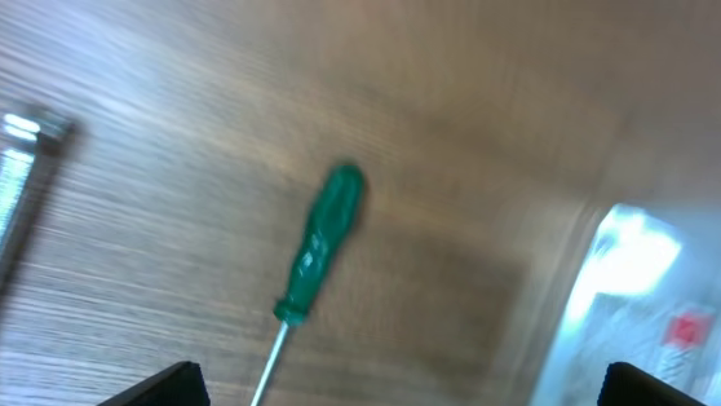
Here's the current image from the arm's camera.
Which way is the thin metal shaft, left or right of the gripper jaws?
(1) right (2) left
2
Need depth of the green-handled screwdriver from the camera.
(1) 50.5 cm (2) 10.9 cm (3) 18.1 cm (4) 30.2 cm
3
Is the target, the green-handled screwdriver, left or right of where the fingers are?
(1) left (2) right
1
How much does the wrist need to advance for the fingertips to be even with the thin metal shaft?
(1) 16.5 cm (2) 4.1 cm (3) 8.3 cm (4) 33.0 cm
3
